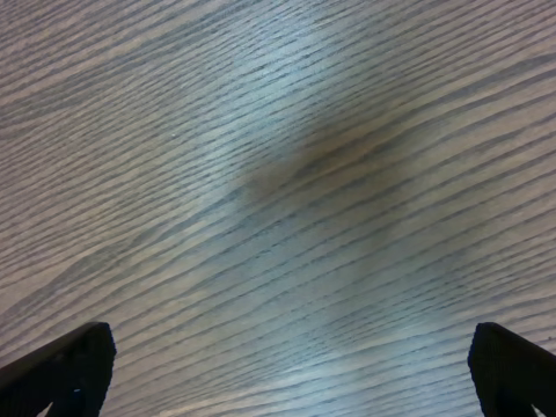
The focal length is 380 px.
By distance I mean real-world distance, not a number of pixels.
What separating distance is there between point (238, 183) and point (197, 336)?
0.104 meters

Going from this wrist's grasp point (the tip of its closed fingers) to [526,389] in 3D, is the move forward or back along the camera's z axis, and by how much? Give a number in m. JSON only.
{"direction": "back", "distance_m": 0.023}

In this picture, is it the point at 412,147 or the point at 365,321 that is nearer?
the point at 412,147

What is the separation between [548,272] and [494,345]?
0.164 meters

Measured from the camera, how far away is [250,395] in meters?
0.249

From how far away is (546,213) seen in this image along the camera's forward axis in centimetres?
20.0

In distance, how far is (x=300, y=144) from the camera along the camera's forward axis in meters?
0.204

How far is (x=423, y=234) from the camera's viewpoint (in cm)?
21.0

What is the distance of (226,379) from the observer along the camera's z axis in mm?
248

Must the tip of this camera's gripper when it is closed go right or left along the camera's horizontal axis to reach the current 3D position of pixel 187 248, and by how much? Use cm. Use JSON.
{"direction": "left", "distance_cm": 5.6}

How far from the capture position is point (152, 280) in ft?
0.768

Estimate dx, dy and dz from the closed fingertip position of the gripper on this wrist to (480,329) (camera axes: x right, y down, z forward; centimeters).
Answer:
(4.7, -0.5, -0.5)

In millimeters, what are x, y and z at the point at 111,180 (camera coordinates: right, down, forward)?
(-96, -16, 220)

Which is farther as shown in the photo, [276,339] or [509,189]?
[276,339]

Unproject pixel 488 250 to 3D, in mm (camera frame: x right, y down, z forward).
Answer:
(119, 24, 209)

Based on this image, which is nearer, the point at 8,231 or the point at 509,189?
the point at 509,189

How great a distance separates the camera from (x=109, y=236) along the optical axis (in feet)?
0.752

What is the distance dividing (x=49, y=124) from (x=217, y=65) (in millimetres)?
103

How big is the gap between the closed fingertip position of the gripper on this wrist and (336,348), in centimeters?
15.3

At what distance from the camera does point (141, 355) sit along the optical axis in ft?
0.817

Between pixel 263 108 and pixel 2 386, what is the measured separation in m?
0.165

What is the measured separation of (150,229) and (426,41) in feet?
0.602

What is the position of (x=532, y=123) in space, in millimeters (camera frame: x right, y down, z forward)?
(132, -44, 190)

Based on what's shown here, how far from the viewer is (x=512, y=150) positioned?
0.194 m

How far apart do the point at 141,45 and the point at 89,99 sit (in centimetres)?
4.2
